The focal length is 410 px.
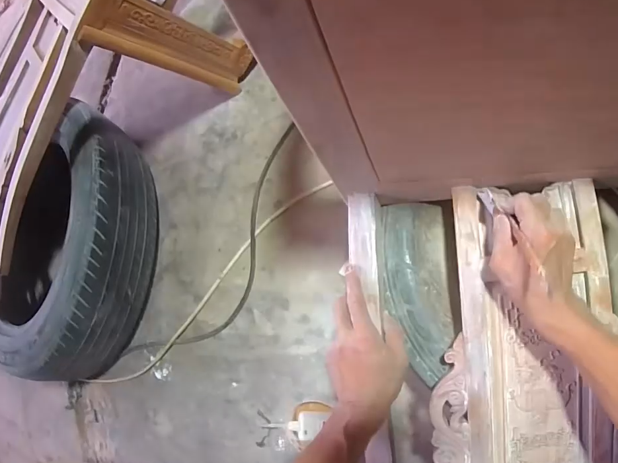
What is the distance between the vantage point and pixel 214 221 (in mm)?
782

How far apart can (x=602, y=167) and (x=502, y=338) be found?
23.4cm

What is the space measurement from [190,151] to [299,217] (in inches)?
11.86

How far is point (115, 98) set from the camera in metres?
0.980

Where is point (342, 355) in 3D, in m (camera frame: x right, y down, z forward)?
(0.032, 0.134, 0.428)

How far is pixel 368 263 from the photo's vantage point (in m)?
0.467

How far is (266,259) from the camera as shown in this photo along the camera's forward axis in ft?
2.398

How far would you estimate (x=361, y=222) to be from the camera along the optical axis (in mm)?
477

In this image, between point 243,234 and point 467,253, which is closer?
point 467,253

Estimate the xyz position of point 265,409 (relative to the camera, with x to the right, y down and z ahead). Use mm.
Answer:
(-93, 308, 668)

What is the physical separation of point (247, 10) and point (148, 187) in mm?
624

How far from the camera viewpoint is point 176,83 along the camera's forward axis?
0.899 metres

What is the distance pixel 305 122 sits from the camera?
0.349 m

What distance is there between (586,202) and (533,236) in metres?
0.127

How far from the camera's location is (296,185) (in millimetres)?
751

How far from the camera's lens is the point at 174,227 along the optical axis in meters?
0.806

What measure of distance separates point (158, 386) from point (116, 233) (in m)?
0.308

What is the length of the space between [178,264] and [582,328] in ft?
2.298

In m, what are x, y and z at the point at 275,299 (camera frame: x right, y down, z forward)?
(-0.061, 0.117, 0.710)
